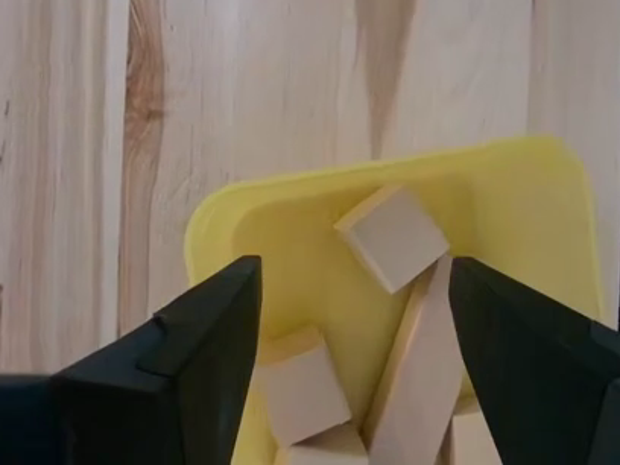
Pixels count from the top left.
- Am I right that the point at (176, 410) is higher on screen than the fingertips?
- No.
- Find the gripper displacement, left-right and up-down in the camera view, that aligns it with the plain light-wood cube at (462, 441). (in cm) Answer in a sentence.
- To line the gripper up with the plain light-wood cube at (462, 441), it should move 4.8 cm to the right and 10.7 cm down.
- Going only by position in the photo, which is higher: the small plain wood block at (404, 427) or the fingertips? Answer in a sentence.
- In the photo, the fingertips appear higher than the small plain wood block at (404, 427).
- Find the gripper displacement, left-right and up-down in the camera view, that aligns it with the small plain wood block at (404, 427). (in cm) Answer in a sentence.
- To line the gripper up with the small plain wood block at (404, 427), it should move 2.4 cm to the right and 9.7 cm down.
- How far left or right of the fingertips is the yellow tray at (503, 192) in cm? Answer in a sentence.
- The off-center distance of the yellow tray from the gripper centerline is 6.7 cm to the right.
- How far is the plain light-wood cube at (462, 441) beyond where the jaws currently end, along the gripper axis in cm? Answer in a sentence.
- To be level with the plain light-wood cube at (462, 441), the gripper must still advance 5.8 cm.
